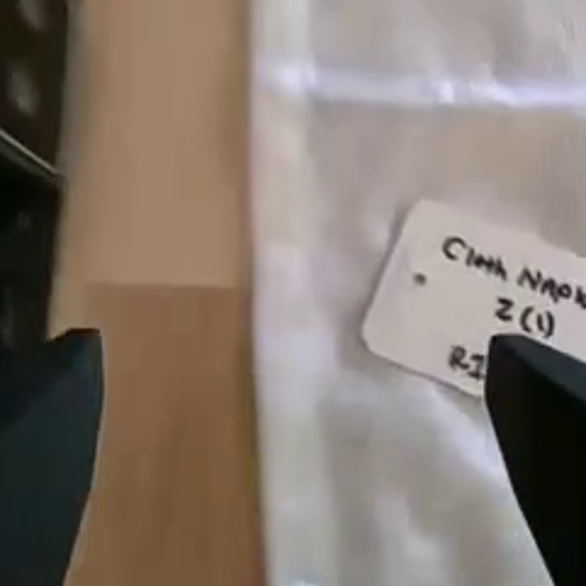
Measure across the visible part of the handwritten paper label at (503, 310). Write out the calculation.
Physical size ≈ 3.7 cm
Edges: (470, 395), (534, 235)
Apparent size = √((534 − 470)² + (395 − 235)²) = 172 px
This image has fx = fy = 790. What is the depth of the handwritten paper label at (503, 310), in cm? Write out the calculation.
Depth = focal length × physical size / apparent size = 790 × 3.7 / 172 = 17.0 cm
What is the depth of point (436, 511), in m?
0.158
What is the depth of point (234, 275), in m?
0.172
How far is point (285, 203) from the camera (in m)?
0.174
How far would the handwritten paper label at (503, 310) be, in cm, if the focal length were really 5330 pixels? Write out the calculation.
Depth = focal length × physical size / apparent size = 5330 × 3.7 / 172 = 114.7 cm
